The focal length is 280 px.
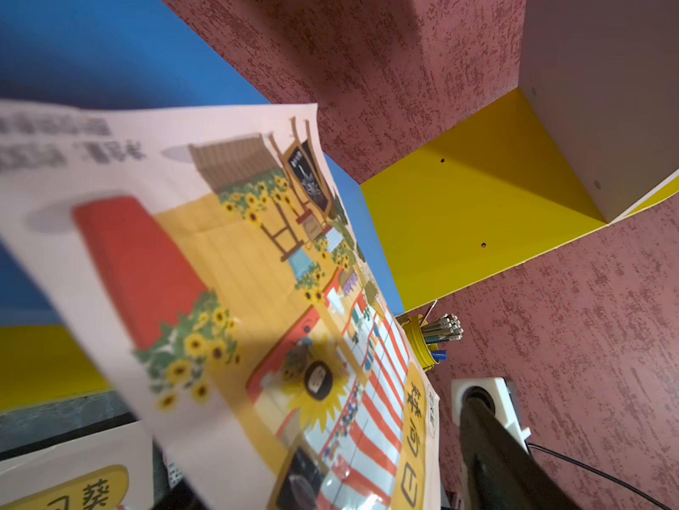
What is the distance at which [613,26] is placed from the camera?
0.177m

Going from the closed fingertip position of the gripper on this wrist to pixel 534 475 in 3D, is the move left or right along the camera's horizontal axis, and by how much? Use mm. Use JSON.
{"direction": "right", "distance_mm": 34}

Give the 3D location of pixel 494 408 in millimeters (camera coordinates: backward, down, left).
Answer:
(-175, 91, -99)

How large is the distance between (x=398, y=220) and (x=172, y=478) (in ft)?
1.145

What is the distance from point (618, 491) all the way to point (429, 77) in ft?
2.751

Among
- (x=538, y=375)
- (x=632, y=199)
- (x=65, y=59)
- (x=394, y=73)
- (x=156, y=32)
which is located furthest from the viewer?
(x=538, y=375)

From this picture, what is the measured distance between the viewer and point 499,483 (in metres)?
0.067

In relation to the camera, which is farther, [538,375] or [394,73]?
[538,375]

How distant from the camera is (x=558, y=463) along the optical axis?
570 mm

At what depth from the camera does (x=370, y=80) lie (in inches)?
19.09

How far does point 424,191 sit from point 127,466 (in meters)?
0.395

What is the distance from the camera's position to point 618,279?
1.814 feet

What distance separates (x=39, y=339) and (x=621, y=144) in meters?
0.437

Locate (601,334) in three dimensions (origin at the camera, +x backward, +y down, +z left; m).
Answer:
(-0.557, 0.156, -0.554)

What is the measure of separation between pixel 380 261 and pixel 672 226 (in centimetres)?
63.5

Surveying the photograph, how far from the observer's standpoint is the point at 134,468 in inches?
7.98

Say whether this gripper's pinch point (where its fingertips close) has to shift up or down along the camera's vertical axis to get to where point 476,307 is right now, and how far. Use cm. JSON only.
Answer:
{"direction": "down", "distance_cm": 7.0}

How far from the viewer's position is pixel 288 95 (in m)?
0.465

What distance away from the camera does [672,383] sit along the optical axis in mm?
498

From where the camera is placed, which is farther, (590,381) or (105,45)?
(590,381)

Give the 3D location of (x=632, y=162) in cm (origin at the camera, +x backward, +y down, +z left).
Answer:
(-21.4, -7.1, -24.1)

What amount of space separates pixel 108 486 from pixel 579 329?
0.766m

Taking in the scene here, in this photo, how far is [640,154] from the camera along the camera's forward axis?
0.202m

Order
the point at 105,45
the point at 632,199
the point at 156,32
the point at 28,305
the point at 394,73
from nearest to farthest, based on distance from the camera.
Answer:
the point at 28,305 < the point at 105,45 < the point at 156,32 < the point at 632,199 < the point at 394,73

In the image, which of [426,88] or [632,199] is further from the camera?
[426,88]

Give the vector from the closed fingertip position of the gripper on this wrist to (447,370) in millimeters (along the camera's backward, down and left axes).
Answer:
(-600, 219, -263)

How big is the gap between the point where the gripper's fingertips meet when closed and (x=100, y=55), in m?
0.178
